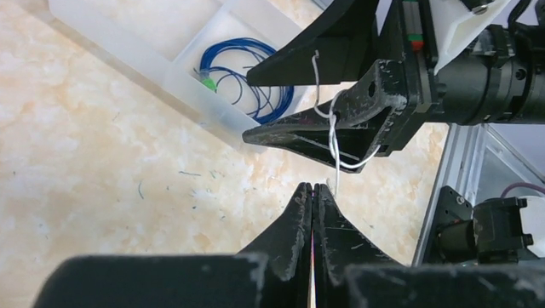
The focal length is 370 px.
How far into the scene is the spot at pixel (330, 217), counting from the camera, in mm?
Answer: Approx. 104 millimetres
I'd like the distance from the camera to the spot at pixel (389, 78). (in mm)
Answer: Approx. 154 millimetres
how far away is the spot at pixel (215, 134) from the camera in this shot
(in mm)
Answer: Approx. 463 millimetres
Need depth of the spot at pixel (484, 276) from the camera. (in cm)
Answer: Approx. 3.1 centimetres
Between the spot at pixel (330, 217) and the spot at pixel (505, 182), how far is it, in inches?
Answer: Approx. 28.7 inches
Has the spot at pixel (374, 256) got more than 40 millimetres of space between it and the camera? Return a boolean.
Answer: True
